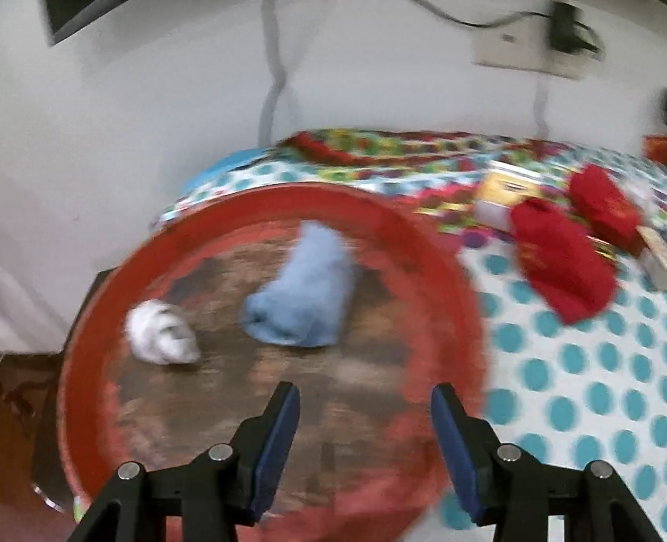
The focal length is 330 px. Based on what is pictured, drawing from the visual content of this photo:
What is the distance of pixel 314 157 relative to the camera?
39.9 centimetres

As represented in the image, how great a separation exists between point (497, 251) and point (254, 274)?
21.2cm

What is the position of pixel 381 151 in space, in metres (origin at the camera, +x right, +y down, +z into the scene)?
(0.060, -0.157, 0.402)

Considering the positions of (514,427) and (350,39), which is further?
(350,39)

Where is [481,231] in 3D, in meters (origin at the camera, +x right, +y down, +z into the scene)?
(0.134, -0.039, 0.275)

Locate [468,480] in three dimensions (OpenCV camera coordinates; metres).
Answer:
(0.033, 0.052, 0.064)

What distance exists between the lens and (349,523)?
0.14 meters

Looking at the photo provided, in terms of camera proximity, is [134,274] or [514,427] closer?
[514,427]

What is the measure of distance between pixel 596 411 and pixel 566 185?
25.3 centimetres

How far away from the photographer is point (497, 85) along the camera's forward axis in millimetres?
350

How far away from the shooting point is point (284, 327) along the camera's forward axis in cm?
20.7

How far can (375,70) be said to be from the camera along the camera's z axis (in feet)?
1.18

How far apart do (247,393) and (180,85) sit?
16.10 inches

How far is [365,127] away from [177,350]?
1.190 feet

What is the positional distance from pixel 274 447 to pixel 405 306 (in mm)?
166

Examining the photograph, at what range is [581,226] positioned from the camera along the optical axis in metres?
0.26

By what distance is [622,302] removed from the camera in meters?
0.19

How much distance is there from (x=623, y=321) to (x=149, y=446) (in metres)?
0.38

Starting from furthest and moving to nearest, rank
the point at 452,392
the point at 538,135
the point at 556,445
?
the point at 538,135
the point at 556,445
the point at 452,392

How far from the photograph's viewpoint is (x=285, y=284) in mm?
218

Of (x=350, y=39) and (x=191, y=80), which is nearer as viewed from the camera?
(x=350, y=39)

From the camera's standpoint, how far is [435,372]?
0.19m

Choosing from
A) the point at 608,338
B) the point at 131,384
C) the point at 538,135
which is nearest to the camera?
the point at 608,338
